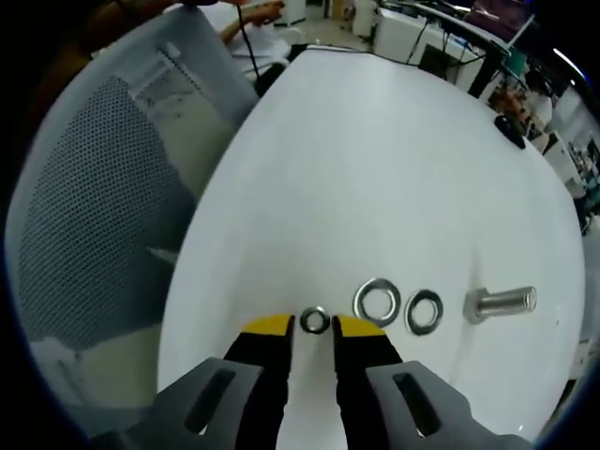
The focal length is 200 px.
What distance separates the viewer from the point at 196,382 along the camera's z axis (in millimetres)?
44

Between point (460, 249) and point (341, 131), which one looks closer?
point (460, 249)

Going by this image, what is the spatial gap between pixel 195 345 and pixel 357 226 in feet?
0.50

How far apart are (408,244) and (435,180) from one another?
7.8cm

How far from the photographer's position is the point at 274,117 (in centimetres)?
18.7

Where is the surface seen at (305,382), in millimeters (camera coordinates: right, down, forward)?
(-1, 104, 105)

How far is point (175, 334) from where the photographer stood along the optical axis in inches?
4.50

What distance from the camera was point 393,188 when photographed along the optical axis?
0.507ft

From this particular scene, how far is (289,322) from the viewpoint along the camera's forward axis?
0.313 feet

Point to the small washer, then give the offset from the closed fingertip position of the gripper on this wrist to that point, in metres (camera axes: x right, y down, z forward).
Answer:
(314, 322), offset (0.001, -0.001, -0.005)

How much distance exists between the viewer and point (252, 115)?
189 millimetres

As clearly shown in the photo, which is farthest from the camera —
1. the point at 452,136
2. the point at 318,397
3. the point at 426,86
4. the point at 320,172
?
the point at 426,86

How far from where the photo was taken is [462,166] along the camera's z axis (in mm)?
168

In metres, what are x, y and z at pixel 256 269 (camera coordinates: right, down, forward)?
(-0.034, 0.028, 0.133)

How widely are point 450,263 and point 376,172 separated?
0.10m

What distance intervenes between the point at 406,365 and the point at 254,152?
0.19 meters

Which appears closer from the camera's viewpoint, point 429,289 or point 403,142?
point 429,289

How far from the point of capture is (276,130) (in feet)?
0.59
